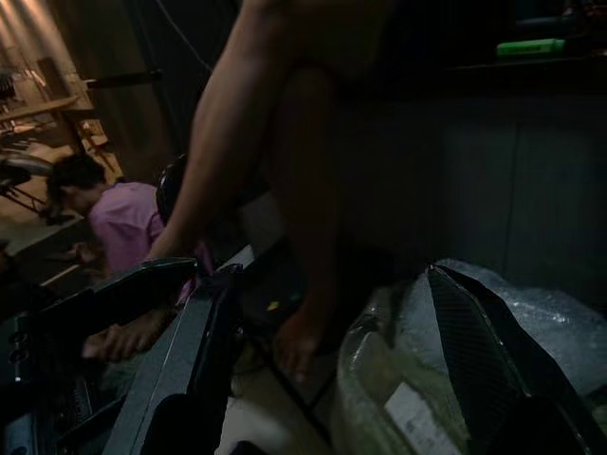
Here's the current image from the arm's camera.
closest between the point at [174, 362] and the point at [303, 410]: The point at [174, 362]
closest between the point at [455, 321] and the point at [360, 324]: The point at [455, 321]
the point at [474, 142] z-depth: 80 centimetres
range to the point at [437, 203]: 90 centimetres
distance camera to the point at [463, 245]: 91 centimetres
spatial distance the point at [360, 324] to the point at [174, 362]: 70 centimetres
